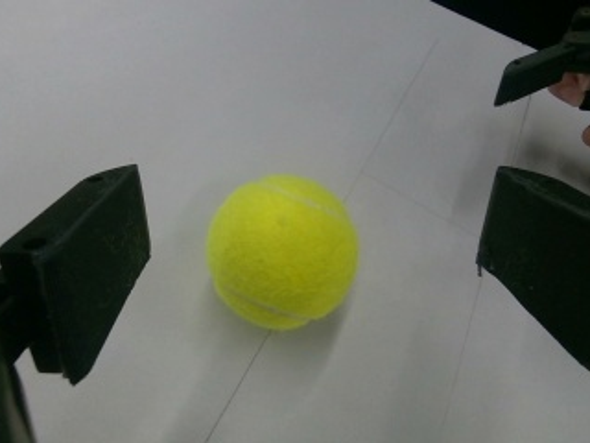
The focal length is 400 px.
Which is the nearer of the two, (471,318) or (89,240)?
(89,240)

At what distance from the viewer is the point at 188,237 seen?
0.209 m

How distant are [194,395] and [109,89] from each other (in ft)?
0.629

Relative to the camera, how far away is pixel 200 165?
23.5 cm

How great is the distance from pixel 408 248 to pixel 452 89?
0.555ft

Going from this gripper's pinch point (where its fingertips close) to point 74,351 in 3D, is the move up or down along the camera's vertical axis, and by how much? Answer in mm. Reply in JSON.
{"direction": "down", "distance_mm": 28}

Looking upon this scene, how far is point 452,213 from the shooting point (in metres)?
0.260

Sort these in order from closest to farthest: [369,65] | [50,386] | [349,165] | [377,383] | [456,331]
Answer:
[50,386] → [377,383] → [456,331] → [349,165] → [369,65]

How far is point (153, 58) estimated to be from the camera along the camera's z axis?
275mm

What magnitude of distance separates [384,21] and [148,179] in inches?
10.72

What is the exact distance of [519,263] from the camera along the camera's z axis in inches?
3.45

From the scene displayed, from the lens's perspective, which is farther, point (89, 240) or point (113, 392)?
point (113, 392)

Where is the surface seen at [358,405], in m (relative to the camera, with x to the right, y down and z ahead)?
(0.029, 0.084, 0.183)

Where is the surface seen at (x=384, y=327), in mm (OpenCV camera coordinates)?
(46, 55, 207)

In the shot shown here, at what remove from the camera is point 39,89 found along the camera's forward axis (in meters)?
0.238

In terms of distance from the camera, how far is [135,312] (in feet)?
0.597

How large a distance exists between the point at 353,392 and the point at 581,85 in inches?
8.68

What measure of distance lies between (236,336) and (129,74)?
18.6 centimetres

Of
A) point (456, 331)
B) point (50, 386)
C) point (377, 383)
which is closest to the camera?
point (50, 386)

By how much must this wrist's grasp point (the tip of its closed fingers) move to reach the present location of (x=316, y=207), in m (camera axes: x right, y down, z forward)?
(0.005, -0.001, 0.051)

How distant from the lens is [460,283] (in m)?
0.232

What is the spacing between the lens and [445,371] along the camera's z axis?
0.660ft

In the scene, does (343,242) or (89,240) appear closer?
(89,240)

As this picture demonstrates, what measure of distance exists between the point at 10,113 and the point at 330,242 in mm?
201

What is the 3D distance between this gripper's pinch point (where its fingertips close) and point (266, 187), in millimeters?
56

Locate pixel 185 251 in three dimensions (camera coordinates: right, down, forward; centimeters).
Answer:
(-5.6, 1.6, 20.4)

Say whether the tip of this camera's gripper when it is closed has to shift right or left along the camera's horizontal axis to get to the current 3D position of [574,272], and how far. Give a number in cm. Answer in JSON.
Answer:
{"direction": "right", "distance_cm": 4.8}
